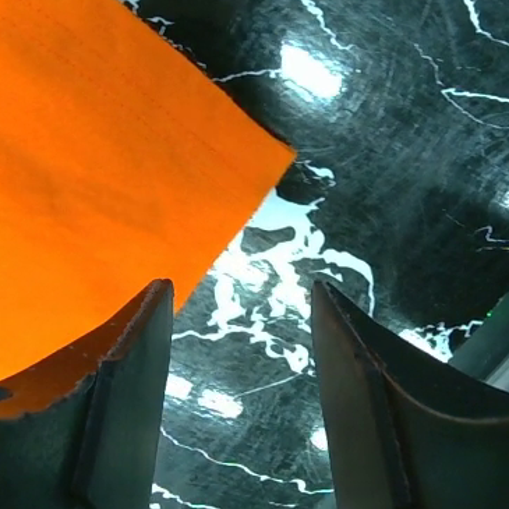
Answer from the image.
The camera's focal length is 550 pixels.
To center on the orange cloth at <13, 156>, the arm must translate left.
Along the camera's viewing axis, the orange cloth at <13, 156> is 15.1 cm out.
